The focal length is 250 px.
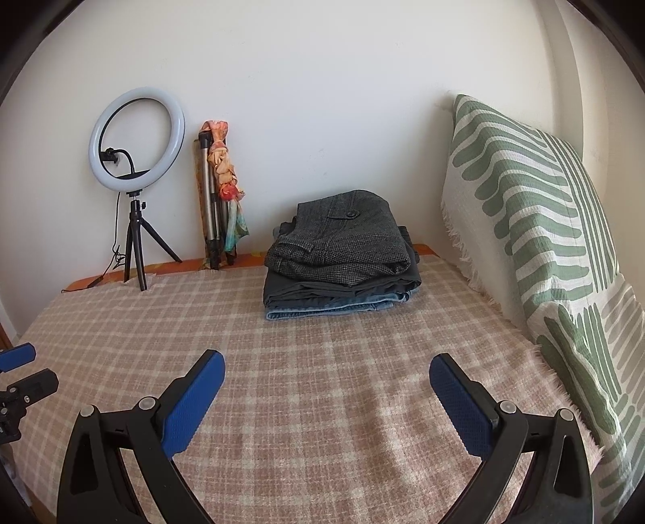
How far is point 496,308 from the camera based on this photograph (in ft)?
1.236

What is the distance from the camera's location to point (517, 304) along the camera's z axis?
35.3 cm

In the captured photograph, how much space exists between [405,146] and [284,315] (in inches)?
18.21

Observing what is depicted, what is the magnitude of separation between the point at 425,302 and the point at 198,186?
0.525 metres

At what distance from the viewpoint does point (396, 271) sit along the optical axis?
13.95 inches

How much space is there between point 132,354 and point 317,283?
0.313 metres

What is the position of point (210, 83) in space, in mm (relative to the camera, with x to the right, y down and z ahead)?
(-248, -422, 370)

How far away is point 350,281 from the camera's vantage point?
1.152 feet

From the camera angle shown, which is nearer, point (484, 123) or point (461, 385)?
point (461, 385)

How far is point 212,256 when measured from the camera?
48.5 cm

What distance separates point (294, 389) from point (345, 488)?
128mm

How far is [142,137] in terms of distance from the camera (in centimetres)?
38.8

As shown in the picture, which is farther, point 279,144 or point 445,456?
point 279,144

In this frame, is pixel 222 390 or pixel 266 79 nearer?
pixel 222 390

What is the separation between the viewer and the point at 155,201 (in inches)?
18.92

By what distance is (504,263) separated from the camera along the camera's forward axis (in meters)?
0.389

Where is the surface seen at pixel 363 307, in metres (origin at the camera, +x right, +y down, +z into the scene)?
(0.059, 0.045, 0.384)

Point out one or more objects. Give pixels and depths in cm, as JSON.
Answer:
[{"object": "pillow", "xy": [536, 225], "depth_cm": 31.5}]
